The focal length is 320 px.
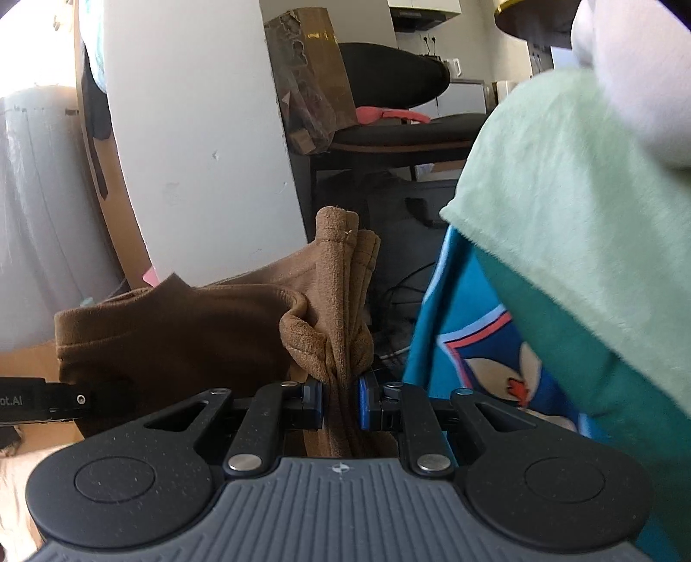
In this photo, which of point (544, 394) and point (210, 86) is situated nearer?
point (544, 394)

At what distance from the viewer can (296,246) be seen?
1.591ft

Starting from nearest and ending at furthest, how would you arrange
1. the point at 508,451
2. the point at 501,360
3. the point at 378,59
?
1. the point at 508,451
2. the point at 501,360
3. the point at 378,59

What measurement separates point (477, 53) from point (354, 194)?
3119 mm

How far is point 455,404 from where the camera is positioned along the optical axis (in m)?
0.085

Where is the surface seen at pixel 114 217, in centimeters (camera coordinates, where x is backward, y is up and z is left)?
(-69.3, 21.2, 62.3)

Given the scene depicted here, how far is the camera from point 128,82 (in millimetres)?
308

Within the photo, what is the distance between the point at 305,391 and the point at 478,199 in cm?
18.6

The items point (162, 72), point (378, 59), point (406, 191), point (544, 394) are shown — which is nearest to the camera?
point (544, 394)

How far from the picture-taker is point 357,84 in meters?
0.785

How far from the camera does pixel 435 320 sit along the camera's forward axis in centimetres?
31.6

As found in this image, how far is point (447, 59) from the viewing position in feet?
7.659

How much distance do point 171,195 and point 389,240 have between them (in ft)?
1.543

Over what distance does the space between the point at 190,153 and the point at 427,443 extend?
0.462m

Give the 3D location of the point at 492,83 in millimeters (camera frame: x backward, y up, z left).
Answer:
(-2283, 2020, -1450)

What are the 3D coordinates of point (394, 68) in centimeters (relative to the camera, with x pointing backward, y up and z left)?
(-78.1, 68.9, -16.1)

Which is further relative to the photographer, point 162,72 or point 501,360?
point 162,72

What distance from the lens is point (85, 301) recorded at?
0.615 meters

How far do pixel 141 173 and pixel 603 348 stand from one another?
0.540 meters

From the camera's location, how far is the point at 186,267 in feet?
1.495

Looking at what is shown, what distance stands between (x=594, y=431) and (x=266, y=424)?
185mm

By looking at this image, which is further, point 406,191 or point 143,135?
point 406,191

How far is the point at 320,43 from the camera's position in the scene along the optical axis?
0.423 metres
